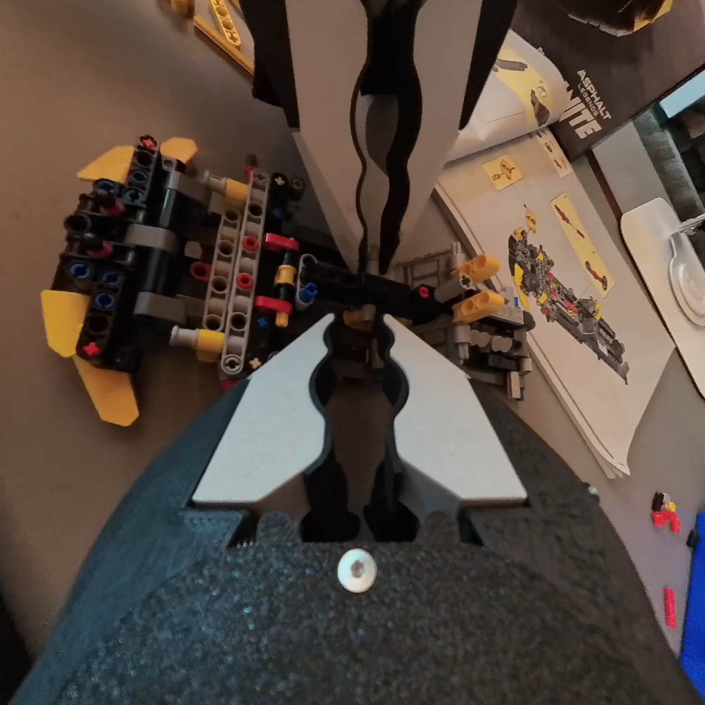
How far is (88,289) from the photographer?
0.352 ft

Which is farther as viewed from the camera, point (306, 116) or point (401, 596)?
point (306, 116)

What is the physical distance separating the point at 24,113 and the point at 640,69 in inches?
15.76

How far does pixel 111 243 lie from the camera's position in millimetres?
106

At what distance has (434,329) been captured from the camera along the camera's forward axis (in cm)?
15.1

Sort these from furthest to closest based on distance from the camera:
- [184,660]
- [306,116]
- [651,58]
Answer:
[651,58] → [306,116] → [184,660]

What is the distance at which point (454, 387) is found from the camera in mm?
91

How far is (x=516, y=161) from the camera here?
0.26 metres

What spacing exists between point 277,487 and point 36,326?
11.3 cm

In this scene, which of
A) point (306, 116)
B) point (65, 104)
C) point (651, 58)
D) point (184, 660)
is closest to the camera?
point (184, 660)

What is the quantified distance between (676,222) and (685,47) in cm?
24.2

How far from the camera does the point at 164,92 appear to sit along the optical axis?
153mm

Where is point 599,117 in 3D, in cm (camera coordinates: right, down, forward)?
(22.3, -21.0, 27.8)

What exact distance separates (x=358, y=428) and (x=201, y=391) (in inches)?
2.85

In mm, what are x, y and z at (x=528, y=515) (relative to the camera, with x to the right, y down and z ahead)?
(34, 31, 60)

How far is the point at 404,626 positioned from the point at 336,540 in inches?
4.23

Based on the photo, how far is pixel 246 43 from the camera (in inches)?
7.03

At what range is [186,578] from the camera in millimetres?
50

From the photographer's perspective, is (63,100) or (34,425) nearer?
(34,425)

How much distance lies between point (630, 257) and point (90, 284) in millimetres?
442

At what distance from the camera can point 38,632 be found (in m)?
0.10

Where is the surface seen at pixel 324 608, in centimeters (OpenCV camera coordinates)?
(-0.4, 3.6, 4.6)
